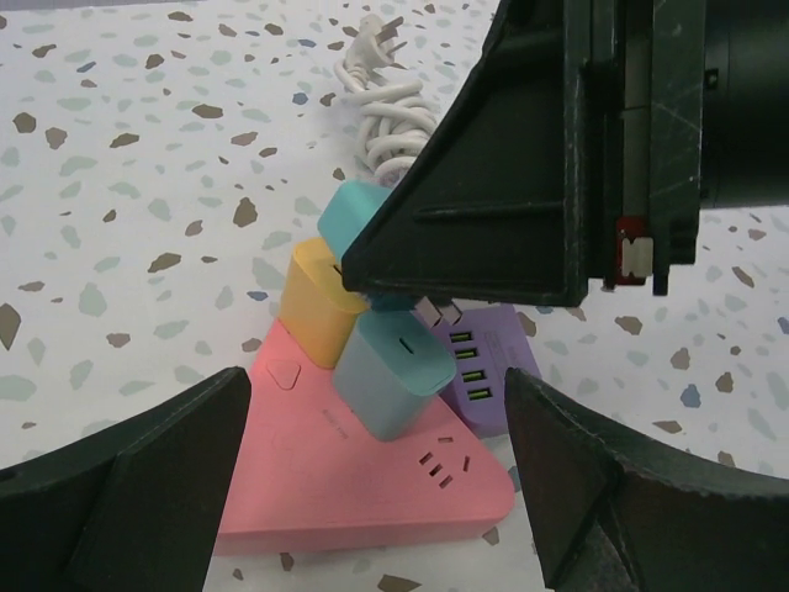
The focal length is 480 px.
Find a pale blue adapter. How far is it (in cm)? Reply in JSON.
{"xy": [396, 364], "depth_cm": 18.0}
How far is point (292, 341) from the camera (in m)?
0.219
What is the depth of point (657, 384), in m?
0.296
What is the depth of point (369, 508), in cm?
18.6
